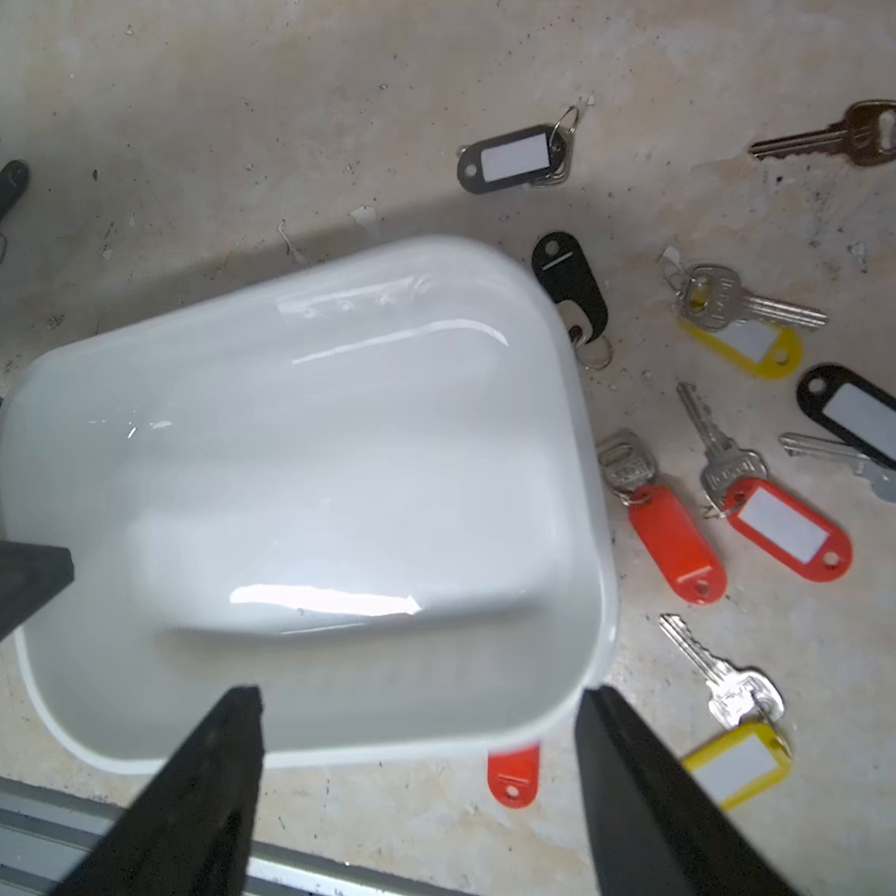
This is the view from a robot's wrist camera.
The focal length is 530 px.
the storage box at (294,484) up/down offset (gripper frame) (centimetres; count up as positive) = -6
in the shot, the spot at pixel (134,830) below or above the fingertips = below
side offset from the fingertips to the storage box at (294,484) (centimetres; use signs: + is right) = -6
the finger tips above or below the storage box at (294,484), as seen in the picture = below
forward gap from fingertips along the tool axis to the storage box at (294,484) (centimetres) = 16
